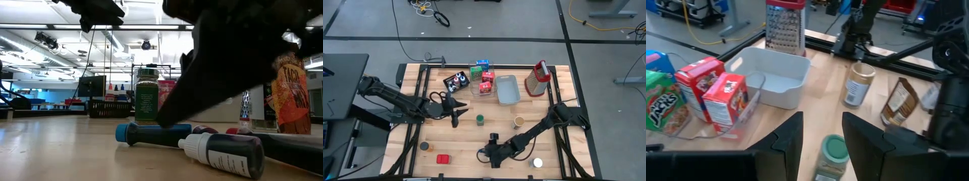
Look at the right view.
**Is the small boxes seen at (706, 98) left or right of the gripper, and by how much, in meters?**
left by 0.169 meters

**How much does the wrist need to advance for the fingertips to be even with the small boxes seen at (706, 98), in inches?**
5.3 inches

